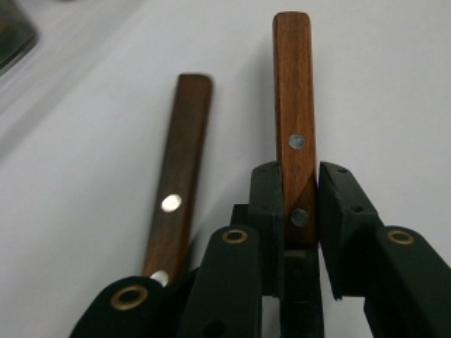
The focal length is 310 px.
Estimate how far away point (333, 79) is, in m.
0.151
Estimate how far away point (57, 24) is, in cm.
15.2
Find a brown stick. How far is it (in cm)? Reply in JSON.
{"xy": [295, 134], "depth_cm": 9.3}
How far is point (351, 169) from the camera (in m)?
0.132
